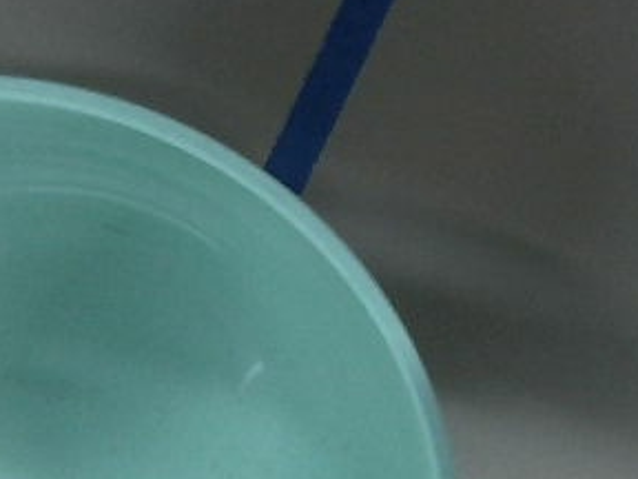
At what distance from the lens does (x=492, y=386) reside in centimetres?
22.8

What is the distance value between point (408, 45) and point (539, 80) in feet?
0.094

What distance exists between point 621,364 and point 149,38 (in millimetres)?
124

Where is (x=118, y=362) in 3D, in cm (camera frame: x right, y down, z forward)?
(-4.2, 2.6, 21.6)

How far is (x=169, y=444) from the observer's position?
21.9 cm

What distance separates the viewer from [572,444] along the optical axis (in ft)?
0.756

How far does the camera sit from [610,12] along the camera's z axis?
212 millimetres

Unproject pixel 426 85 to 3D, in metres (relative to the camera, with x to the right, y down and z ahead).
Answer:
(0.023, -0.032, 0.215)

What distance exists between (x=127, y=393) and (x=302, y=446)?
0.125 ft

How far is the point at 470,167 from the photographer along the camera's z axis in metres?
0.218

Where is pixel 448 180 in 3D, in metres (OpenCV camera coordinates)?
(0.028, -0.013, 0.219)

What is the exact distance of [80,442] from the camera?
0.219m

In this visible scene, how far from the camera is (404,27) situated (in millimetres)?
213

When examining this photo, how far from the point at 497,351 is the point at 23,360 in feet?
0.332

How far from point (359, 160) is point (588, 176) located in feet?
0.161

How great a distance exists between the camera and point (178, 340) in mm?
215

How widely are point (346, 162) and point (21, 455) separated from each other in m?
0.092

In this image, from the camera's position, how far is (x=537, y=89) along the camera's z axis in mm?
215
